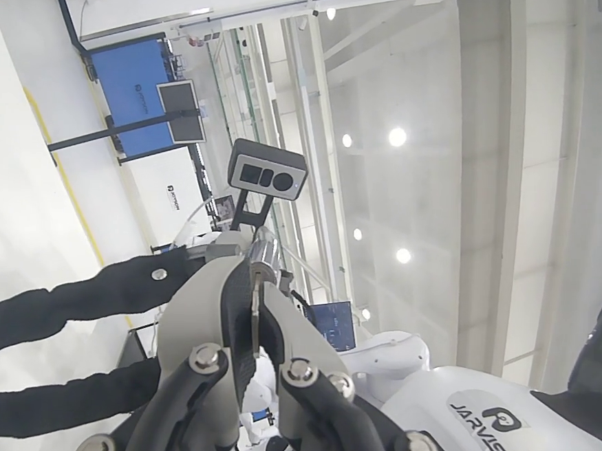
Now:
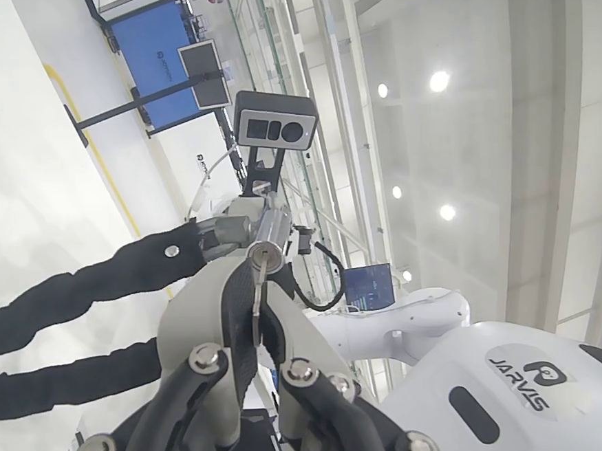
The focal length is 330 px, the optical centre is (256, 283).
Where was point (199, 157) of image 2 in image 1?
[170, 187]
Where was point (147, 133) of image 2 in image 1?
[118, 160]
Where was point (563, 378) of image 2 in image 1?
[518, 424]
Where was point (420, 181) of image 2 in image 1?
[379, 225]
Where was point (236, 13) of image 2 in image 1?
[214, 57]
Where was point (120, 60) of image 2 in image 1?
[97, 88]
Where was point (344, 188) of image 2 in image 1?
[308, 227]
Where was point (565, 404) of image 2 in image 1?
[521, 450]
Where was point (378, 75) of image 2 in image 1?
[343, 126]
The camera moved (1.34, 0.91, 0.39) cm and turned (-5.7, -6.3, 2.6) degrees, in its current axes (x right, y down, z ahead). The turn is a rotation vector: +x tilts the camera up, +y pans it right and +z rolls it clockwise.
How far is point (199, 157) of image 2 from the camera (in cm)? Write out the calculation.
In image 1: (170, 187)
Lens distortion: small
Corrected for the turn = (170, 187) rotated by (5.7, 6.3, -2.6) degrees = (201, 156)
Parallax in x = 201 − 199 = 2 px, too small to triangulate
Depth ≈ 467.0 cm
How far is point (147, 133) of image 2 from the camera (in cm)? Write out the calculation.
In image 1: (118, 160)
Lens distortion: small
Corrected for the turn = (118, 160) rotated by (5.7, 6.3, -2.6) degrees = (148, 133)
Parallax in x = 148 − 147 = 1 px, too small to triangulate
Depth ≈ 432.3 cm
